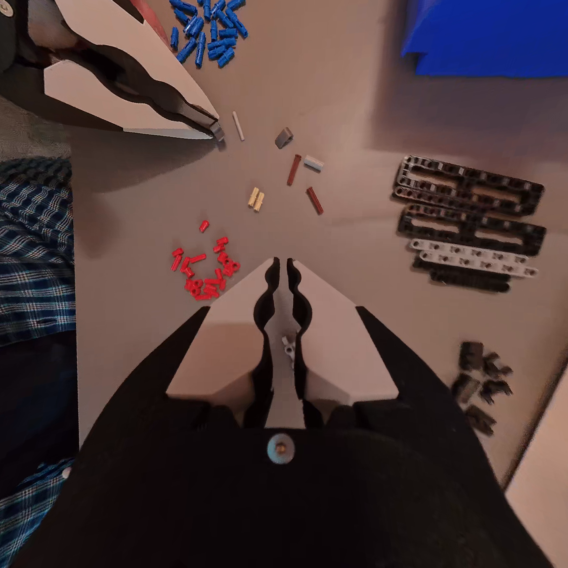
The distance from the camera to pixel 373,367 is 7.1 cm.
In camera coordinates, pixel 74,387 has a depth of 28.0 cm.
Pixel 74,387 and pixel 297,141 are 36.2 cm apart.
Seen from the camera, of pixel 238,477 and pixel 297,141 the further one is pixel 297,141.
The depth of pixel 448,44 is 15.1 cm.
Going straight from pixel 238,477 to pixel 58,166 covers 45.7 cm.
